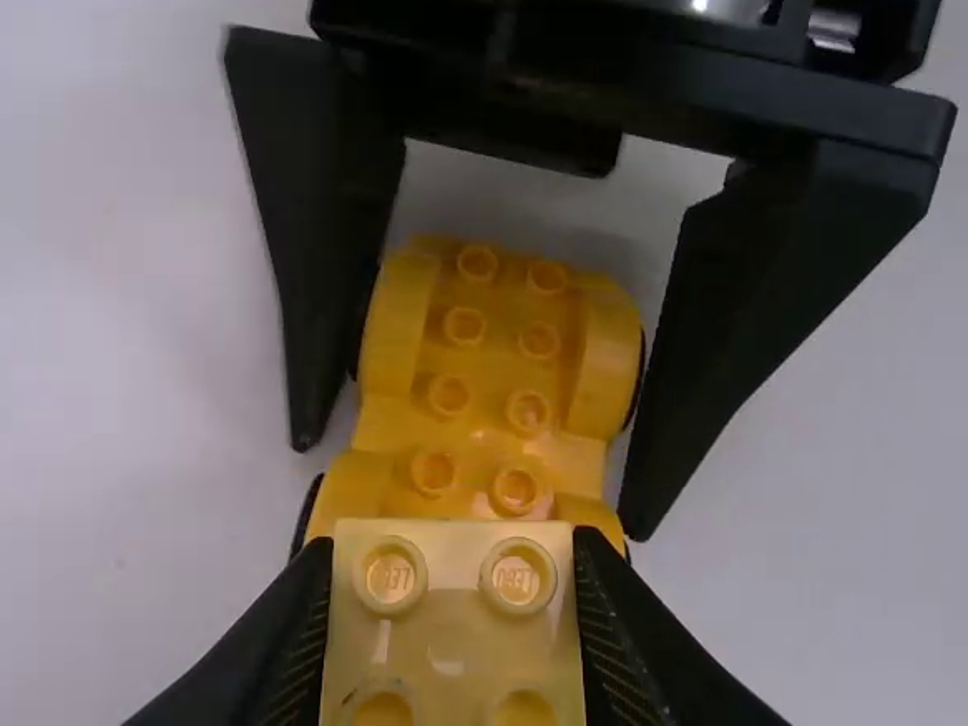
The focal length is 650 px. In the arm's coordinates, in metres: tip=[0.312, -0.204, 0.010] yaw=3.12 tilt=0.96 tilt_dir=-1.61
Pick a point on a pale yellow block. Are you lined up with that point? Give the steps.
Pale yellow block: pixel (454, 637)
Where the gripper would land if lowered vertically: (454, 568)
Offset right in the picture ≈ 0.000 m
Offset up in the picture ≈ -0.010 m
Picture right, in the arm's axes = (cos(yaw), sin(yaw)) = (cos(3.12), sin(3.12)) = (-1.000, 0.022)
Picture up, in the arm's axes = (-sin(yaw), cos(yaw)) = (-0.022, -1.000)
Move = offset right * picture right + offset up * picture up = 0.000 * (-1.000, 0.022) + (-0.010) * (-0.022, -1.000) = (0.000, 0.010) m
New position = tip + move = (0.312, -0.204) + (0.000, 0.010) = (0.312, -0.194) m
Length of the move = sqrt(0.000^2 + 0.010^2) = 0.010 m
Lined up (within 0.02 m)? 0.010 < 0.02, so yes
